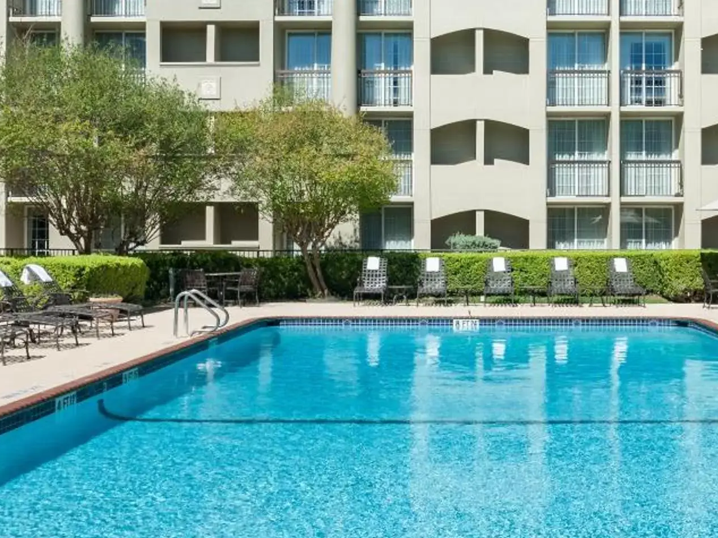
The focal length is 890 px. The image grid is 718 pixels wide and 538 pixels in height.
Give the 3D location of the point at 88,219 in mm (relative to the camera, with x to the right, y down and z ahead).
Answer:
(-5927, -1144, 20664)

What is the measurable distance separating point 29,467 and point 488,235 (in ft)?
64.1

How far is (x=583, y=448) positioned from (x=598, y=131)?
19.3 metres

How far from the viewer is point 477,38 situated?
81.2 ft

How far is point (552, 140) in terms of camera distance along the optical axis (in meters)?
25.8

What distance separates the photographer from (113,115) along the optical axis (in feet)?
66.4

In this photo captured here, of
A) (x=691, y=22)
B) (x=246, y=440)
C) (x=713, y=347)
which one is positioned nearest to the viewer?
(x=246, y=440)

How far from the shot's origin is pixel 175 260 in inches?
852

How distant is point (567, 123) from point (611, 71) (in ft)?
6.60

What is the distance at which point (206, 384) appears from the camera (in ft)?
38.0

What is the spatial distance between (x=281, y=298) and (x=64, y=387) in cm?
1252

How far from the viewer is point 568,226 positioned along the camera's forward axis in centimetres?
2579

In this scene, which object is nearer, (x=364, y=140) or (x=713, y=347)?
(x=713, y=347)

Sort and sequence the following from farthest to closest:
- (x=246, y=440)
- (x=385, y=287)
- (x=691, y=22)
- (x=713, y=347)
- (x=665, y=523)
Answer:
1. (x=691, y=22)
2. (x=385, y=287)
3. (x=713, y=347)
4. (x=246, y=440)
5. (x=665, y=523)

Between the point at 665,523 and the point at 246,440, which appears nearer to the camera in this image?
the point at 665,523

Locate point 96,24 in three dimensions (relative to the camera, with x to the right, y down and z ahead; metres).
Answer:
(-7.47, -7.12, 26.48)

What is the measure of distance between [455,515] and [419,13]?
69.0 ft

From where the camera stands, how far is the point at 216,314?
15.2 metres

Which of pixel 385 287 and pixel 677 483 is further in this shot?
pixel 385 287

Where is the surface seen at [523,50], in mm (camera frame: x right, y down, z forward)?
(4959, -6572, 26036)

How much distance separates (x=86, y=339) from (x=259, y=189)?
7324 millimetres

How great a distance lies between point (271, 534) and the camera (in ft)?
19.8

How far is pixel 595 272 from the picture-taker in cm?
2109
